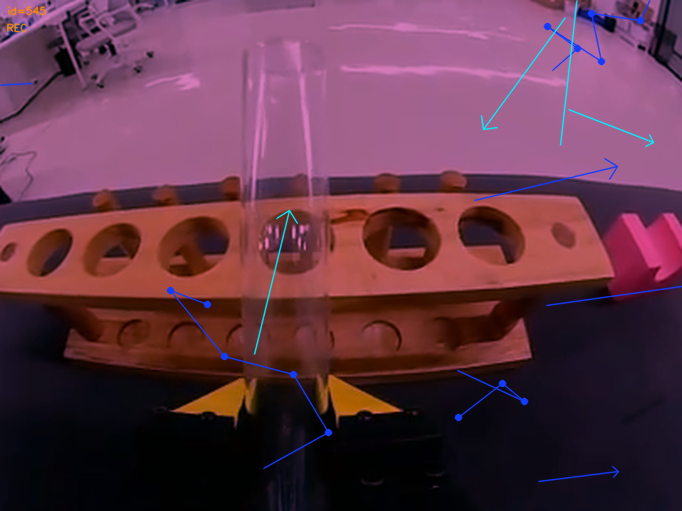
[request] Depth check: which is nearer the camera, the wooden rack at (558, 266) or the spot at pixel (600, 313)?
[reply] Closer: the wooden rack at (558, 266)
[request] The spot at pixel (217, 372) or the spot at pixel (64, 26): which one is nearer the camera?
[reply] The spot at pixel (217, 372), I think.
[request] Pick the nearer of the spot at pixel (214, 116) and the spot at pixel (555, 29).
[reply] That's the spot at pixel (214, 116).
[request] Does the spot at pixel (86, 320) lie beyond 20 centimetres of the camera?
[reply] No.
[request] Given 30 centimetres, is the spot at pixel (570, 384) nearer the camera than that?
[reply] Yes.
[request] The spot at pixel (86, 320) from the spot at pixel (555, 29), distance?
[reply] 482.5 centimetres
